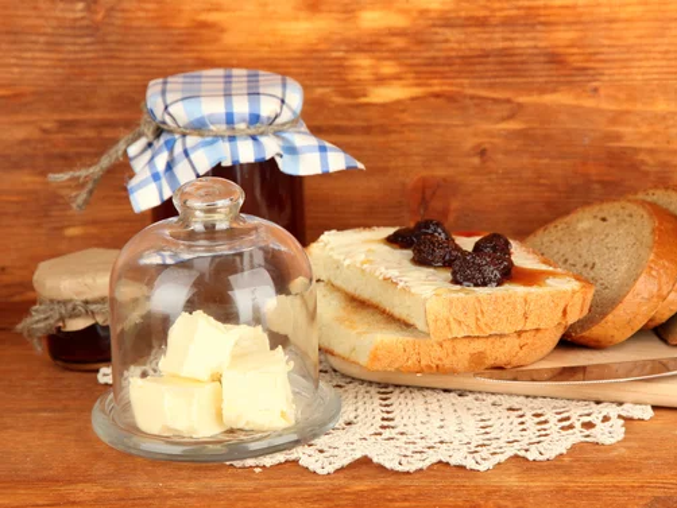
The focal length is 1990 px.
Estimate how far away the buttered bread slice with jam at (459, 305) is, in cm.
89.4
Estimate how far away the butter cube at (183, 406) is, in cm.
83.2
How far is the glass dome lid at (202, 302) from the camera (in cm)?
87.2
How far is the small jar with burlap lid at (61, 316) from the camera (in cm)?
94.0
